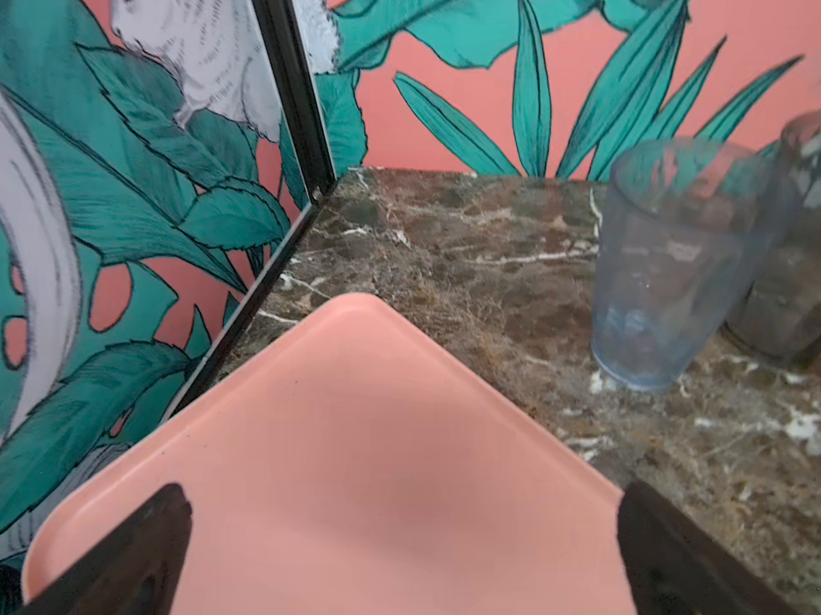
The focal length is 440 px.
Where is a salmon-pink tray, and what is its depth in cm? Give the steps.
Position in the image: (401, 524)
Edges: (95, 476), (601, 476)
Size in pixels = 601 - 95 = 506 px
Real size ≈ 31.7 cm
Depth = focal length · real size / size in pixels = 440 · 31.7 / 506 = 27.6 cm
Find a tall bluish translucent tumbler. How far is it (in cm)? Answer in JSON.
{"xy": [665, 227], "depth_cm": 20.5}
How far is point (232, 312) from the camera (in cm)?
45.6
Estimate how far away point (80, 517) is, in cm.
27.7
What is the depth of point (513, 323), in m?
0.35
